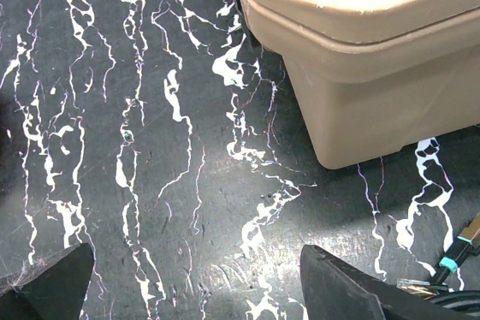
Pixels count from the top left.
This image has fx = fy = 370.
The large tan toolbox located at (471,72) should sit in the middle of the final image. Trimming is not allowed, only adding canvas: which side, right or left?
Right
To keep a napkin apart from the large tan toolbox located at (471,72), which side of the photo, left or right, should it be placed on?
Left
